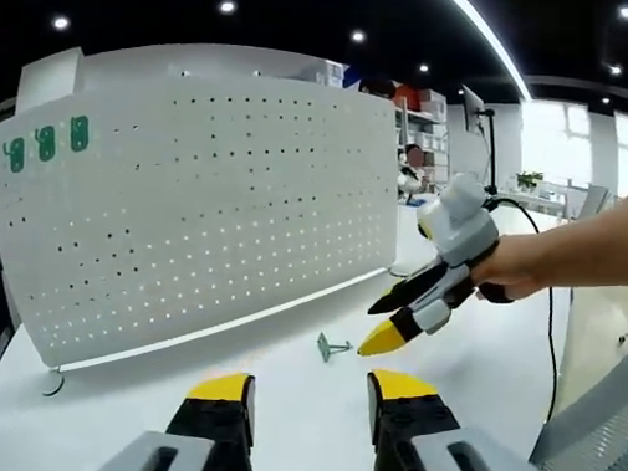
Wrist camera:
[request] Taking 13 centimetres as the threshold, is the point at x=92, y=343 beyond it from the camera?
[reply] yep
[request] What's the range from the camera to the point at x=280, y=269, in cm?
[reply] about 41.0 centimetres
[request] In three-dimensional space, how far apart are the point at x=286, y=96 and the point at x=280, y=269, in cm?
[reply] about 27.0 centimetres
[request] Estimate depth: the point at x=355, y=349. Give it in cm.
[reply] about 31.8 centimetres
